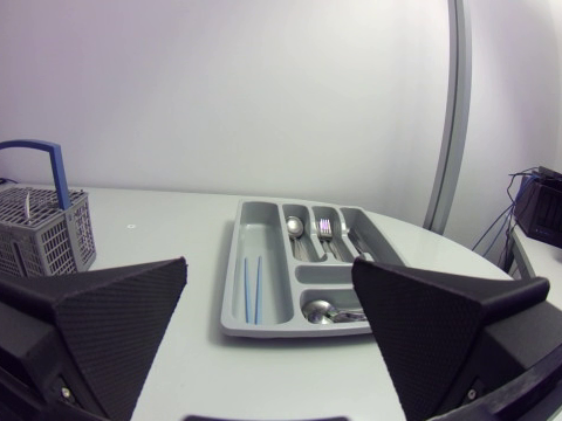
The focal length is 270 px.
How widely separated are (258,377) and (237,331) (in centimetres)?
5.6

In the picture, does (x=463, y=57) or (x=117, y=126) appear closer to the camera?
(x=463, y=57)

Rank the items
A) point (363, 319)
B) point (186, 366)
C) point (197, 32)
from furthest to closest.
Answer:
1. point (197, 32)
2. point (363, 319)
3. point (186, 366)

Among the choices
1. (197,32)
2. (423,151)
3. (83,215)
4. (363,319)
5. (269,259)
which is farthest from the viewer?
(423,151)

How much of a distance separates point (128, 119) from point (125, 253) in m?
0.483

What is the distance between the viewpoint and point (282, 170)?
2.661 ft

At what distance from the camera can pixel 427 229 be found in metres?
0.698

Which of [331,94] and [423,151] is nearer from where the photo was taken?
[331,94]

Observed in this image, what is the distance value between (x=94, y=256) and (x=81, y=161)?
1.768 feet

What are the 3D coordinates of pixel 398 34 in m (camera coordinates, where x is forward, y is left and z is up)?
(0.685, -0.402, 0.582)

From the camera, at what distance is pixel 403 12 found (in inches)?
25.67

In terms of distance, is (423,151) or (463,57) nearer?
(463,57)

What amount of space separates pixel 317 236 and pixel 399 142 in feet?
1.675

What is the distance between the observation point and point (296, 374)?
0.245 meters

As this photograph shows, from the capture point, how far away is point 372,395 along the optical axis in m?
0.217

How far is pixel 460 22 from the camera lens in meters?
0.457

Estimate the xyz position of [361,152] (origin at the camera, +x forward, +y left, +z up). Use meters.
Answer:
(0.822, -0.261, 0.186)

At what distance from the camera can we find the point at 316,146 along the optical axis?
798 mm

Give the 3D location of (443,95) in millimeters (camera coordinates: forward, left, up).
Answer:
(780, -601, 414)

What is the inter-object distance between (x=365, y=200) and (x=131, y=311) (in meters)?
0.893

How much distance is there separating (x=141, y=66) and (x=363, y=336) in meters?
0.854

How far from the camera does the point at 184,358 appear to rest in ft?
0.800

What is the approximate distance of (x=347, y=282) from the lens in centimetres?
38.9
